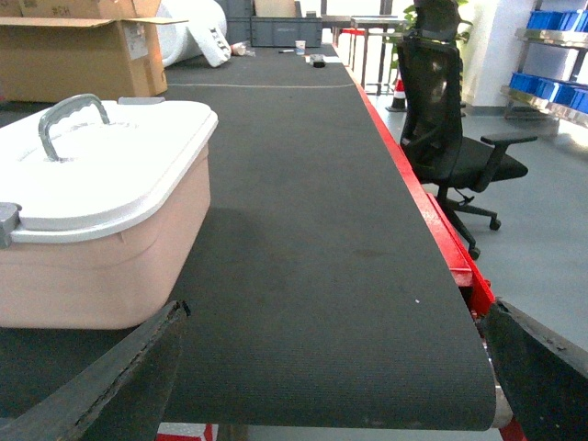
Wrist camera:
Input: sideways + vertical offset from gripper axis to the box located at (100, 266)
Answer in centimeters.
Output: left 17.6 centimeters and down 10.8 centimeters
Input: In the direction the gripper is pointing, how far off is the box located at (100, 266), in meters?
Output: 0.166 meters
